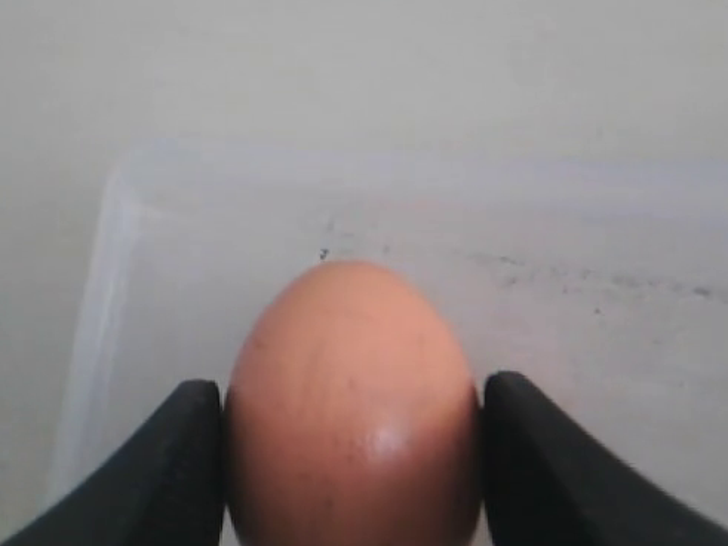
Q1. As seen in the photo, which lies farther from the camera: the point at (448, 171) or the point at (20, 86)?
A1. The point at (20, 86).

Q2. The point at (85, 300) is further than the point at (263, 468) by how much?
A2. 11.5 centimetres.

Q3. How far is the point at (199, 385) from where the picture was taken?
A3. 11.5 centimetres.

